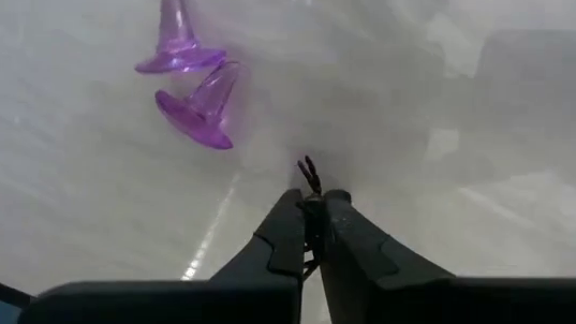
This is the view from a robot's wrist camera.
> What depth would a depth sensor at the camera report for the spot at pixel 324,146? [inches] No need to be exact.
4 inches.
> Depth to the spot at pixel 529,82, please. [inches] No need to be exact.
3 inches.
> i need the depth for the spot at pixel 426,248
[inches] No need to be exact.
4 inches.
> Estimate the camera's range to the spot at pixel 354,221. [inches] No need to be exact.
3 inches.
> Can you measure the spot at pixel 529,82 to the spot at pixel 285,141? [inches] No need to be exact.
2 inches.
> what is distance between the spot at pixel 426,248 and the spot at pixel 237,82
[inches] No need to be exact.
3 inches.
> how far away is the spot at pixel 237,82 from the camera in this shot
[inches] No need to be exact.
3 inches.
